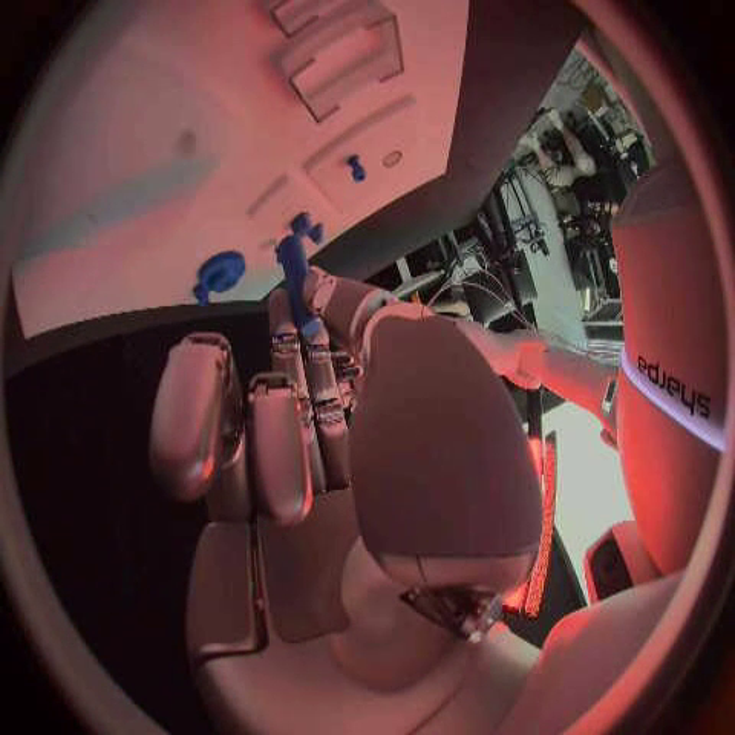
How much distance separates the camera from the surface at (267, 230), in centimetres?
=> 20.7 centimetres
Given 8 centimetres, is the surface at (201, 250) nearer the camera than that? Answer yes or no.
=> no
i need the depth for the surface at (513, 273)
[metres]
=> 0.535 metres
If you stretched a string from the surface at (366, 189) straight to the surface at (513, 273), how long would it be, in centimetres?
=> 57.8 centimetres
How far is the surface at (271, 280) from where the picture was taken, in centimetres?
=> 34.2 centimetres
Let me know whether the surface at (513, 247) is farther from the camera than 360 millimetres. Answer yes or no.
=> yes
